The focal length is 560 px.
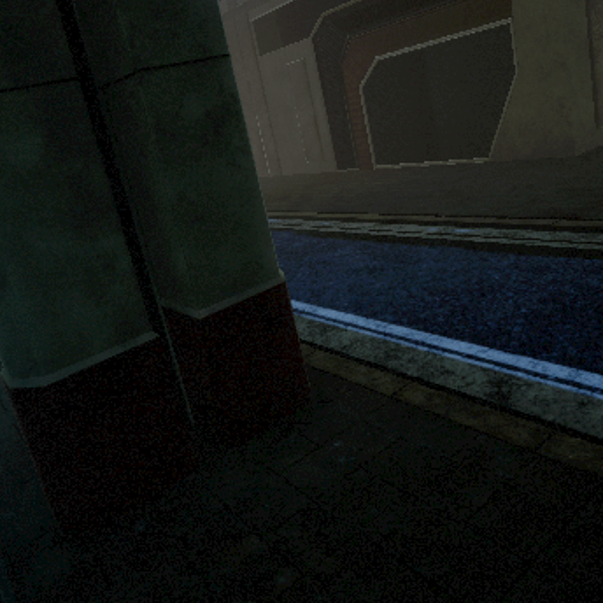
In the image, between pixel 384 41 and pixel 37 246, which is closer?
pixel 37 246

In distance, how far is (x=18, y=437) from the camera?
17.8ft

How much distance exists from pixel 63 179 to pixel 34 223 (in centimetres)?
33

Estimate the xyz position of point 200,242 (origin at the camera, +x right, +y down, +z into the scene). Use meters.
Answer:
(-0.74, -0.44, 4.06)

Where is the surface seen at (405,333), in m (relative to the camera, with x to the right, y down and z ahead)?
(1.05, 0.31, 5.83)

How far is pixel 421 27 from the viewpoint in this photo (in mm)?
14168

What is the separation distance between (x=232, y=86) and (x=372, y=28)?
43.4 feet

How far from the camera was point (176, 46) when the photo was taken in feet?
12.2

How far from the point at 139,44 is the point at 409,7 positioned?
42.4 ft

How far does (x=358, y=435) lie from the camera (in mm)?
4344

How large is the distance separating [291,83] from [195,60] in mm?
16114

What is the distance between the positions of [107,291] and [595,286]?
4.89 meters

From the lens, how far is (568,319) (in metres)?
5.40

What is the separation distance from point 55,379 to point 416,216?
8.08m

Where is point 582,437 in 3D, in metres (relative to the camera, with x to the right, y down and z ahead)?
(1.84, 0.87, 3.87)

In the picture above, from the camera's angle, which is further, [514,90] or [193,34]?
[514,90]

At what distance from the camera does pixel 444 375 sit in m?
4.93

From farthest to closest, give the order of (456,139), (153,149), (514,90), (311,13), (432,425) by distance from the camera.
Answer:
(311,13) > (456,139) > (514,90) > (432,425) > (153,149)

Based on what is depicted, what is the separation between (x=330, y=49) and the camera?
17.0 m

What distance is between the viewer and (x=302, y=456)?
4.24 metres

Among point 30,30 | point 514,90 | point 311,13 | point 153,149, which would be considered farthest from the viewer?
point 311,13

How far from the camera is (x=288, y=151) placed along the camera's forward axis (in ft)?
67.2

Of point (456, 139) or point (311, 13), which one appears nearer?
point (456, 139)
